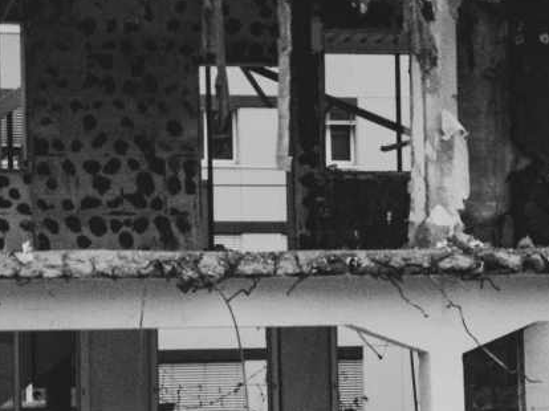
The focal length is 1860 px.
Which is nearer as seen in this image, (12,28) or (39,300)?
(39,300)

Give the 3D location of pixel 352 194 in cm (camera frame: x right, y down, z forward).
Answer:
(82, -12, 1956)

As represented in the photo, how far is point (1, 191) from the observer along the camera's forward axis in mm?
18411

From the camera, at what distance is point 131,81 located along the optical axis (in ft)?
61.9

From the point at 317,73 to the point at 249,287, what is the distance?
4081 millimetres

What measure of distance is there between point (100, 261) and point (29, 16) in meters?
4.26

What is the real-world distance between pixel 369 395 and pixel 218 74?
5.22 m

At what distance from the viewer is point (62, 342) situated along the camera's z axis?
19190 mm

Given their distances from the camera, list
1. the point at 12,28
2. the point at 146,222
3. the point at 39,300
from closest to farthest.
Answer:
1. the point at 39,300
2. the point at 146,222
3. the point at 12,28

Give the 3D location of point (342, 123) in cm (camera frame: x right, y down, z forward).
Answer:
(122, -146, 3325)

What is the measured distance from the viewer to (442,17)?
17.1 meters

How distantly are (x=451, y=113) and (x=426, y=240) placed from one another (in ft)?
4.23

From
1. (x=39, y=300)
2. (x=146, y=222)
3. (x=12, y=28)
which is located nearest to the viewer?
(x=39, y=300)

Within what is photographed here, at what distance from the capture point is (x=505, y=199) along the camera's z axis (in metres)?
19.6

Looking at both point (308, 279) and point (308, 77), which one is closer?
point (308, 279)

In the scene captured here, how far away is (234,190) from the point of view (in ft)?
106

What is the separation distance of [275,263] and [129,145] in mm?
3576

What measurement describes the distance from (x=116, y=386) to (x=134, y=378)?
21 centimetres

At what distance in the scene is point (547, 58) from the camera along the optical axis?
19.8 m

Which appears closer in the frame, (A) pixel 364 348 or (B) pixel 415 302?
(B) pixel 415 302

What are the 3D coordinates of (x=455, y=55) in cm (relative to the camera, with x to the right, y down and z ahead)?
(169, -140, 1735)

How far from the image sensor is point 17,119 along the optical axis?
30899mm

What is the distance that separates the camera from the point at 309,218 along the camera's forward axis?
19.3 metres
